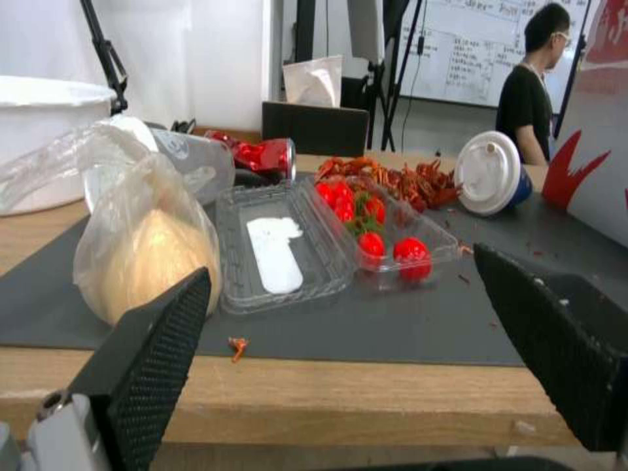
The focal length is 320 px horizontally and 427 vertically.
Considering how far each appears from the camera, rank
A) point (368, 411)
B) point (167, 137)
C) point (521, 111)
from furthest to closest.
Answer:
point (521, 111), point (167, 137), point (368, 411)

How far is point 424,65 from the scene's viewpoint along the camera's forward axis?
98.73 inches

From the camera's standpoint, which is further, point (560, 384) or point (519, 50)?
point (519, 50)

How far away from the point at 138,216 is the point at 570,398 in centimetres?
21.8

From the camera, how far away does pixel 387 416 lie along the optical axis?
7.12 inches

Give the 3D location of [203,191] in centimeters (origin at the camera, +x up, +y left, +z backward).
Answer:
(4.1, 12.8, -37.1)

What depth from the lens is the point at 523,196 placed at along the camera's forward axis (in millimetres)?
469

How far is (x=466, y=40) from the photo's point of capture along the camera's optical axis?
8.120 feet

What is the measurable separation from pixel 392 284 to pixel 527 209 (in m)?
0.358

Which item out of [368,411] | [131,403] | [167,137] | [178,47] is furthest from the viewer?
[178,47]

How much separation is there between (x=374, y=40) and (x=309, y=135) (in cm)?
75.7

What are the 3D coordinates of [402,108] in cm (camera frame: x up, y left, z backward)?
(85.3, -78.1, -275.2)

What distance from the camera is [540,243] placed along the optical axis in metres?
0.396

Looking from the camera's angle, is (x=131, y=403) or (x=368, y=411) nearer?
(x=131, y=403)

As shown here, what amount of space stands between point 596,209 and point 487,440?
0.405m

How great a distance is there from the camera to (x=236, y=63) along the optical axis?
2.304 ft

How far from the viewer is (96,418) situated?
0.222 ft

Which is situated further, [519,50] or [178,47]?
[519,50]

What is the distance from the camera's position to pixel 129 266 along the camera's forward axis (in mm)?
194

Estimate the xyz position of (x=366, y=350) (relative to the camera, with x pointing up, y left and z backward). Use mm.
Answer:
(-57, -36, -217)

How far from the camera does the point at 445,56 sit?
98.51 inches

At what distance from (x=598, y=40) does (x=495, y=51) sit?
8.192 feet

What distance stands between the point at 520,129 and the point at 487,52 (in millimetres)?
1069
